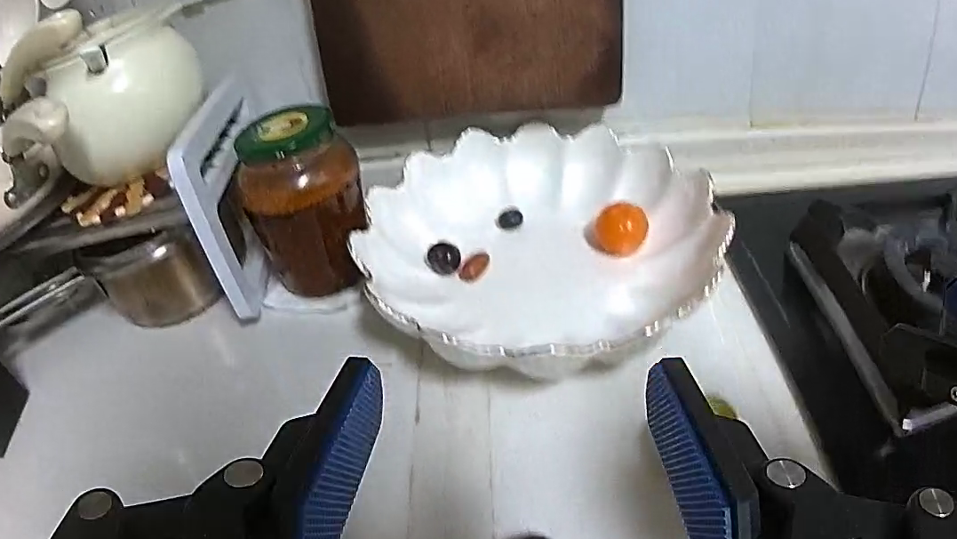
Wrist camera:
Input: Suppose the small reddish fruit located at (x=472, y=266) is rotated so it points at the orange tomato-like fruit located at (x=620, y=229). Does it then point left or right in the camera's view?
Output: right
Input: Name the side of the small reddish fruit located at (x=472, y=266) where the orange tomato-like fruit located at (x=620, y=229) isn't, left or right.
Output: left
